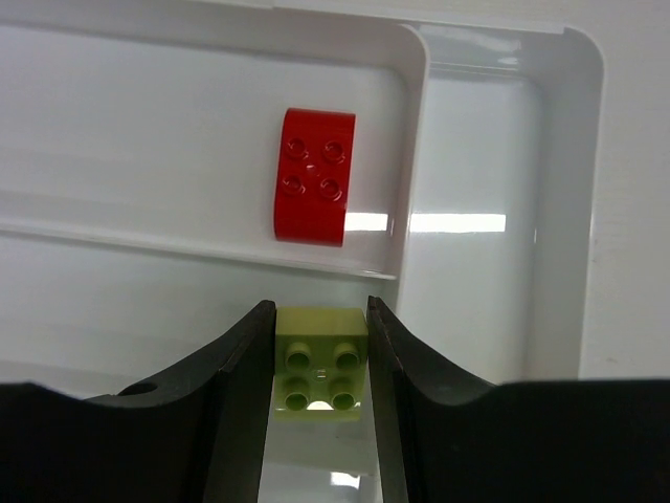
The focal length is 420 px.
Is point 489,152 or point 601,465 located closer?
point 601,465

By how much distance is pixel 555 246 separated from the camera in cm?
18.6

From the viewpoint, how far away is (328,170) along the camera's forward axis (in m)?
0.18

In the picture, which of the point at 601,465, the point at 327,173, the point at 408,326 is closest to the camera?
the point at 601,465

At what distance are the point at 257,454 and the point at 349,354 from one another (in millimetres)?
45

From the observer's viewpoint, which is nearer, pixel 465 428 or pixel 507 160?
pixel 465 428

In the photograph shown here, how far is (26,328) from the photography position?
0.648 feet

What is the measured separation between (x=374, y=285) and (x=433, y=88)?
0.330 ft

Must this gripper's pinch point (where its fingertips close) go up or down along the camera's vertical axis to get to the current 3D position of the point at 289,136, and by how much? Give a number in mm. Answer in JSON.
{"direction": "up", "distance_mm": 70}

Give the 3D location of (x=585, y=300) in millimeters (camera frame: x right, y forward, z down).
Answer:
(98, 162, 18)

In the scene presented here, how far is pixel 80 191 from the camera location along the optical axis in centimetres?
19.9

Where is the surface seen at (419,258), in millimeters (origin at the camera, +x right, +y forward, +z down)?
(40, 201, 2)

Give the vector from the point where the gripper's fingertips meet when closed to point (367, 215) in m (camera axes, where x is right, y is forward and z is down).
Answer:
(0.020, 0.049, -0.038)

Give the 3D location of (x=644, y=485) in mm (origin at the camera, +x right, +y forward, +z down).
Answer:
(22, 29, 17)

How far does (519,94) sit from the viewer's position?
203 mm

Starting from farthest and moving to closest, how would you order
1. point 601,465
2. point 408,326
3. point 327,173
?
point 408,326
point 327,173
point 601,465

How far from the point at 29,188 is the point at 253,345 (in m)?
0.17

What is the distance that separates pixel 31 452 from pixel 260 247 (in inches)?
6.46

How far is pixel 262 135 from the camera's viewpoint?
200 millimetres

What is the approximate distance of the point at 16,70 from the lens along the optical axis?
0.656ft

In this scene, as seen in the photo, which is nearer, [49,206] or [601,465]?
[601,465]

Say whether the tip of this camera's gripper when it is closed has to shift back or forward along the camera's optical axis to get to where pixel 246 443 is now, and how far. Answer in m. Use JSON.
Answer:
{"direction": "back", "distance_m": 0.054}

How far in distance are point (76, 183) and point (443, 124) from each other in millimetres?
181

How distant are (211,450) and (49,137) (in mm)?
198

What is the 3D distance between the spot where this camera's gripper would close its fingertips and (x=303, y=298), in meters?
0.05

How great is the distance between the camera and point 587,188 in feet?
0.55

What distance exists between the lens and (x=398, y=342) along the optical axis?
100 millimetres
